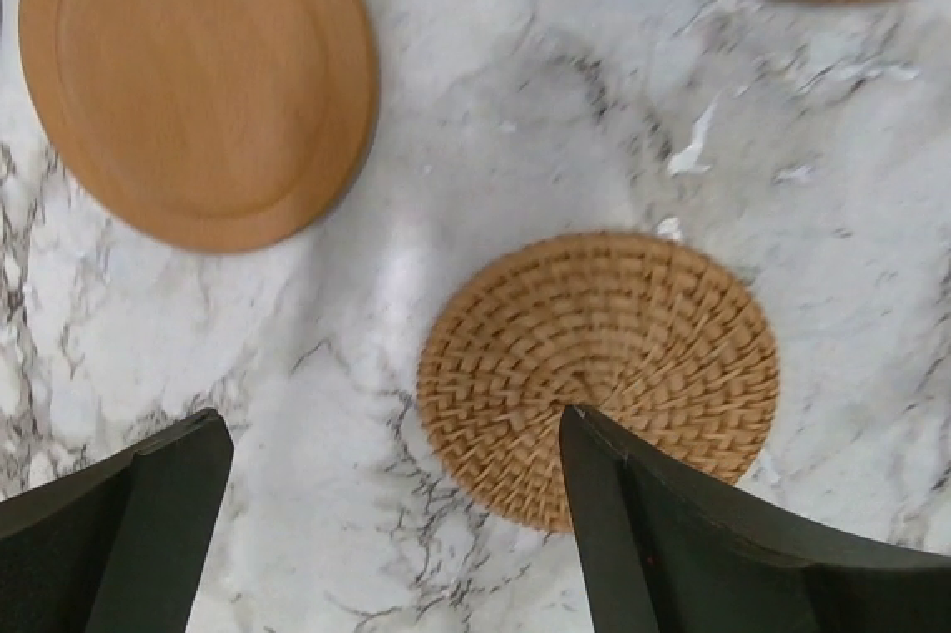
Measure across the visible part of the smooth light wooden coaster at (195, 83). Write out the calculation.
Actual size ≈ 9.0 cm
Edges: (30, 93), (378, 93)
Size in the image = 378 − 30 = 348 px
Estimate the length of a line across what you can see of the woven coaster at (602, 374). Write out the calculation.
Actual size ≈ 9.8 cm
Edges: (422, 423), (767, 324)
Size in the image = √((767 − 422)² + (423 − 324)²) = 359 px
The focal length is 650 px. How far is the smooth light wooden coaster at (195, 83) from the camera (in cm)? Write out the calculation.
Distance = focal length × actual size ÷ size in the image = 650 × 9.0 ÷ 348 = 16.8 cm
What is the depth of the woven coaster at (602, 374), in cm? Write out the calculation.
Distance = focal length × actual size ÷ size in the image = 650 × 9.8 ÷ 359 = 17.7 cm
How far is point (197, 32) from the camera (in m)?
0.15
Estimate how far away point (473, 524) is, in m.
0.21
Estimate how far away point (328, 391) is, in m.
0.20
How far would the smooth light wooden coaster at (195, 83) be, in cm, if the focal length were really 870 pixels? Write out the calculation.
Distance = focal length × actual size ÷ size in the image = 870 × 9.0 ÷ 348 = 22.5 cm
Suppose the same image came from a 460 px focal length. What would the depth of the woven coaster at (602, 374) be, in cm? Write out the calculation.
Distance = focal length × actual size ÷ size in the image = 460 × 9.8 ÷ 359 = 12.6 cm
